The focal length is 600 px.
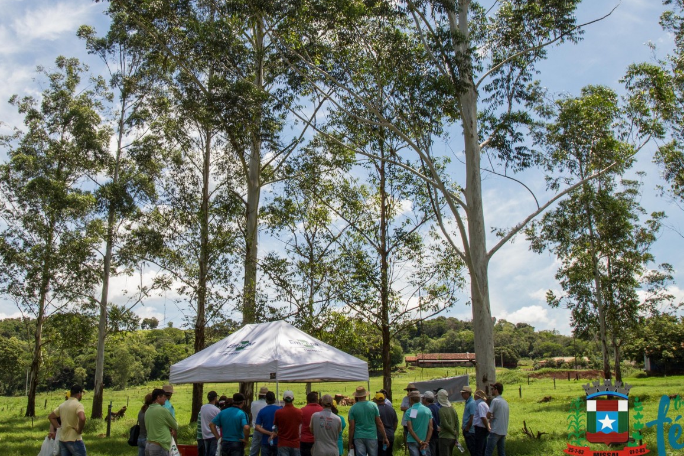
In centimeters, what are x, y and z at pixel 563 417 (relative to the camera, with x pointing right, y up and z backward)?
(841, -725, -2505)

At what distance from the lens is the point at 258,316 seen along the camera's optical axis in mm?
20034

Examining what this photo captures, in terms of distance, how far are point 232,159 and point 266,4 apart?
21.9 feet

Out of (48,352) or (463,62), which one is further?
(48,352)

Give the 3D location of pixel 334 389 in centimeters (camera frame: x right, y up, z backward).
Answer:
(-86, -1360, -5239)

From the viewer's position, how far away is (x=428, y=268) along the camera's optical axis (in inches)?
808

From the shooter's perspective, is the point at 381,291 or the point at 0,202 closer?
the point at 381,291

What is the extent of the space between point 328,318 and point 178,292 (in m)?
6.15

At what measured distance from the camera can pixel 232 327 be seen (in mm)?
21392

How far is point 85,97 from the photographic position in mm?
25969

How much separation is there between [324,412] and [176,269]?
46.7 ft

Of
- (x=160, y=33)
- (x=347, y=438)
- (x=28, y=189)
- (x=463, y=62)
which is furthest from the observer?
(x=28, y=189)

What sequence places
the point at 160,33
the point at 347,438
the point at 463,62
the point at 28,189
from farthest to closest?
the point at 28,189, the point at 160,33, the point at 463,62, the point at 347,438

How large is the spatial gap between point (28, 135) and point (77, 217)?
17.6ft

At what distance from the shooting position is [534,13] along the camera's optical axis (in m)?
18.0

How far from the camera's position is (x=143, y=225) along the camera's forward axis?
23382 millimetres

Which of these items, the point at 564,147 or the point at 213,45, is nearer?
the point at 213,45

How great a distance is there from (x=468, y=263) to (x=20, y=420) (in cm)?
2267

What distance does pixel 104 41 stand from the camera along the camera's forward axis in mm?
24533

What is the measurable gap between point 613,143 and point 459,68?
4910 millimetres

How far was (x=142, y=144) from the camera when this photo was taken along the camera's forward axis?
24.0 m

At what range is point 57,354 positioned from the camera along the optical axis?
28090mm

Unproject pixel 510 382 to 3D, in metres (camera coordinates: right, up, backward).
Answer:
(15.03, -13.86, -58.07)
